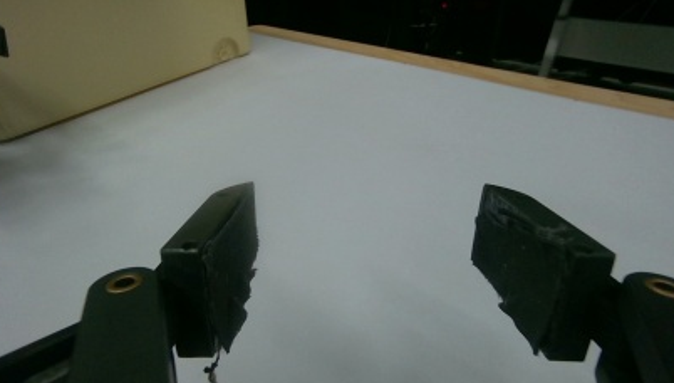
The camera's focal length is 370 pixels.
Prompt: What distance separates the bin at x=101, y=51 from the camera?
Response: The camera is 392 mm from the bin at x=101, y=51.

Prompt: What's the z-distance of the point at x=183, y=133 from the camera?
Response: About 365 mm from the camera.

Prompt: Based on this photo, what's the distance between the point at x=487, y=126 and the bin at x=101, y=51?
Response: Looks like 414 mm.

Prompt: What is the true 3D distance from the point at x=269, y=340 to the point at x=299, y=106?
Response: Looks like 272 mm.

Prompt: From the camera, how far is the point at x=471, y=358?
Response: 179 mm, roughly.

Prompt: Camera distance of the point at x=269, y=340?
Response: It's about 190 mm away.

Prompt: Okay, the point at x=67, y=291 versus the point at x=208, y=54: which one's closer to the camera?
Response: Closer: the point at x=67, y=291

Prompt: What's the z-distance of the point at x=487, y=126 from the camera?
Response: Looks like 351 mm.

